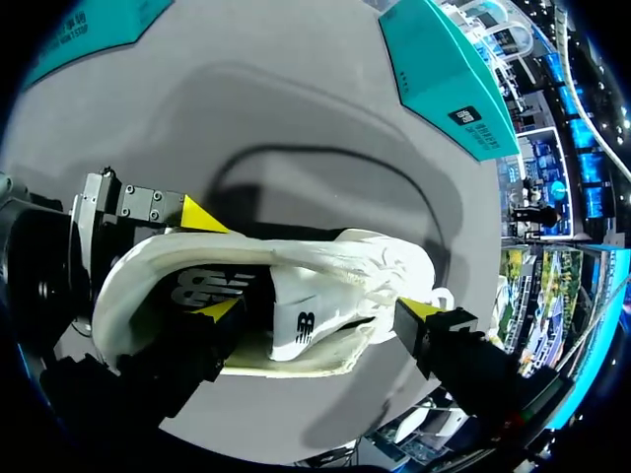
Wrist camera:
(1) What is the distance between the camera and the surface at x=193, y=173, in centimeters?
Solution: Maybe 15.4 cm.
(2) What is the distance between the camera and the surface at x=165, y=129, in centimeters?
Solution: Maybe 13.8 cm.
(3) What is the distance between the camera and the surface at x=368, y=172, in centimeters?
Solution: Maybe 24.1 cm.
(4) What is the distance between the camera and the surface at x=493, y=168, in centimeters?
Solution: Maybe 53.2 cm.
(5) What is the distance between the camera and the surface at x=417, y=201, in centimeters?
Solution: Maybe 28.6 cm.
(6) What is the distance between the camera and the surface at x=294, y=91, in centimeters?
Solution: Maybe 19.8 cm.
